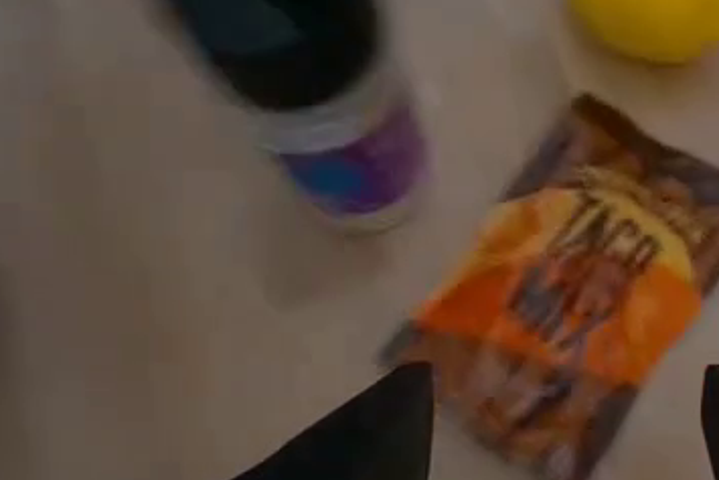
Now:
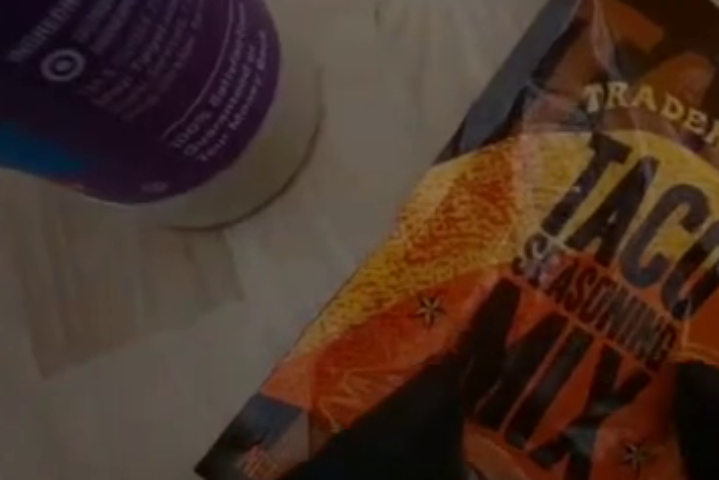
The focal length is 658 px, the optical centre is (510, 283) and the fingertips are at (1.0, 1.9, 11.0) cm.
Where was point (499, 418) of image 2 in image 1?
[537, 328]
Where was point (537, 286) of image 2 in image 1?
[554, 265]
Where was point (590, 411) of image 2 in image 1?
[583, 326]
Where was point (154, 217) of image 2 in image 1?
[353, 225]
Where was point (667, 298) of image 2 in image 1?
[621, 272]
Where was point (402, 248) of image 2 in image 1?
[484, 244]
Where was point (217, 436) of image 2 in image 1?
[386, 341]
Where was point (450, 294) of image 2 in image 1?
[511, 268]
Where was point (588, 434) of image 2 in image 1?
[582, 337]
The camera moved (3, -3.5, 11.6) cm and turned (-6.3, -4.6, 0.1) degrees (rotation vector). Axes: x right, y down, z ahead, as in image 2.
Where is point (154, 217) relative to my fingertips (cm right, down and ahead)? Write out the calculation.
Match in image 1: (353, 225)
Lens distortion: small
Corrected for the turn = (353, 225) rotated by (6.3, 4.6, -0.1) degrees = (406, 153)
Shift in x = 406 - 154 = 252 px
Pixels from centre = 406 - 510 = -104 px
Depth = (focal length * move right - pixels from centre * move ahead) / shift = (658 * 3 - (-104) * 11.6) / 252 = (1974 - (-1206.4)) / 252 = 3180.4 / 252 = 12.6 cm
Right of the camera = (x - centre x) * depth / focal length = (154 - 510) * 12.6 / 658 = -6.8 cm
Down from the camera = (y - centre y) * depth / focal length = (217 - 283) * 12.6 / 658 = -1.3 cm
Offset = (right, down, depth) - fingertips = (-6.8, -1.3, 12.6) - (1.0, 1.9, 11.0) = (-7.8, -3.2, 1.6) cm
If I closed now, would that point be between the fingertips? no
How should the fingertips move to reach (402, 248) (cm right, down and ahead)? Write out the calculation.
Match in image 1: (484, 244)
Lens distortion: small
Corrected for the turn = (484, 244) rotated by (6.3, 4.6, -0.1) degrees = (537, 171)
Shift in x = 537 - 402 = 135 px
Pixels from centre = 537 - 510 = 27 px
Depth = (focal length * move right - pixels from centre * move ahead) / shift = (658 * 3 - 27 * 11.6) / 135 = (1974 - 313.2) / 135 = 1660.8 / 135 = 12.3 cm
Right of the camera = (x - centre x) * depth / focal length = (402 - 510) * 12.3 / 658 = -2.0 cm
Down from the camera = (y - centre y) * depth / focal length = (248 - 283) * 12.3 / 658 = -0.7 cm
Offset = (right, down, depth) - fingertips = (-2.0, -0.7, 12.3) - (1.0, 1.9, 11.0) = (-3.0, -2.6, 1.3) cm
If I closed now, would that point be between the fingertips? no
